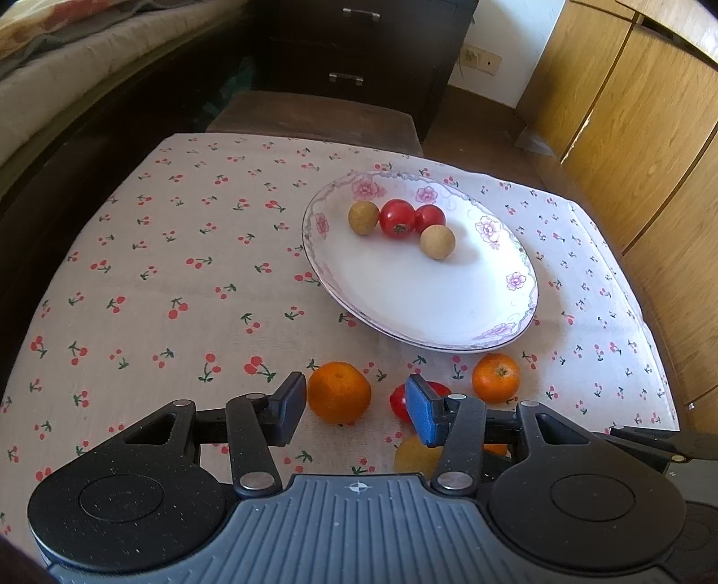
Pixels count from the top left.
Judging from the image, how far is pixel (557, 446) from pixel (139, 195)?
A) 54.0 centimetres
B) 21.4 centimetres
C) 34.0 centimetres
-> C
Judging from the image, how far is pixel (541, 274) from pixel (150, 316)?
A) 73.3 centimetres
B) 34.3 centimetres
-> B
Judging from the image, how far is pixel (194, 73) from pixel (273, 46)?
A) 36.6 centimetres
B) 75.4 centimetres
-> A
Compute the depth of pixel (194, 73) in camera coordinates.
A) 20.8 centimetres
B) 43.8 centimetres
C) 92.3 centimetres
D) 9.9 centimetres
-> B
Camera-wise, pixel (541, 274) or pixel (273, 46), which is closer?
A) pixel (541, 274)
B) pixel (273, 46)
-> A
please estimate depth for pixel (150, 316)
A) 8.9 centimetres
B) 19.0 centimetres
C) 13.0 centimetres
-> B
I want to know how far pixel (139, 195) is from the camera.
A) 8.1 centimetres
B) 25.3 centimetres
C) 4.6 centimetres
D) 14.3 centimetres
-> B
